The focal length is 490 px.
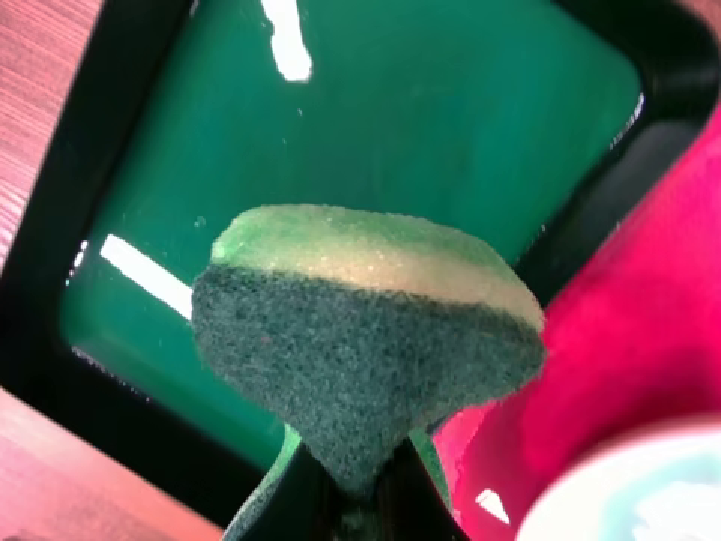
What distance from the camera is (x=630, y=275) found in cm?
20.5

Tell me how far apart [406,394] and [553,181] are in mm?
156

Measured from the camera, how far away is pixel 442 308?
0.217 ft

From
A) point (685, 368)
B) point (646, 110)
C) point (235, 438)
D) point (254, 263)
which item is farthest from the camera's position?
point (235, 438)

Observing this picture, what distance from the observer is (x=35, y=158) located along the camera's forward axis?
9.08 inches

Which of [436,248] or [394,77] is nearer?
[436,248]

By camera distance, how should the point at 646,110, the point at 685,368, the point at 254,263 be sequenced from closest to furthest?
the point at 254,263 → the point at 646,110 → the point at 685,368

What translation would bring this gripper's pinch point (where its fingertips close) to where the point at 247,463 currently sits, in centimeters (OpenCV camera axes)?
(-6.0, 7.0, 16.7)

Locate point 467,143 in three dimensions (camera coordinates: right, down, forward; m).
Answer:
(0.044, -0.052, 0.199)

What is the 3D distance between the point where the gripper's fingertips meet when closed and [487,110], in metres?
0.15

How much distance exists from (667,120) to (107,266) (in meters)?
0.25

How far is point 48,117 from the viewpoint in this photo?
223 millimetres

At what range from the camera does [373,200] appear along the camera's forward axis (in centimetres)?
21.2

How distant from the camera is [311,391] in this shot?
6.9 centimetres

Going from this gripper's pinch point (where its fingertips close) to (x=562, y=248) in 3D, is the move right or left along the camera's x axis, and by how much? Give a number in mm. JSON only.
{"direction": "right", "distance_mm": 82}

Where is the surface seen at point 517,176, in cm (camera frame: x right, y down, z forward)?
(6.4, -3.8, 19.9)

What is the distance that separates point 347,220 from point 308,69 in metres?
0.15

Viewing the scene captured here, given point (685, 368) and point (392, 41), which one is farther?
point (685, 368)

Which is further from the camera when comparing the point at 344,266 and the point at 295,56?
the point at 295,56

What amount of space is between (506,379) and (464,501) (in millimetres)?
209

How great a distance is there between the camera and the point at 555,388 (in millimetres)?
225

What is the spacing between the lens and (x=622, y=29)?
17.3cm

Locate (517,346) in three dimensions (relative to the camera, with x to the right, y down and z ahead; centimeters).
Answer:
(2.3, 1.1, 7.0)

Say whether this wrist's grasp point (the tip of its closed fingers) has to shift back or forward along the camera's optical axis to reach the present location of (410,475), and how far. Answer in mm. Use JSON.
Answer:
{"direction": "back", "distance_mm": 25}

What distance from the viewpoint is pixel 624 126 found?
18.8 centimetres

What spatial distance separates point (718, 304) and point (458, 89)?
14.1cm

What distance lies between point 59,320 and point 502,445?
23.5 centimetres
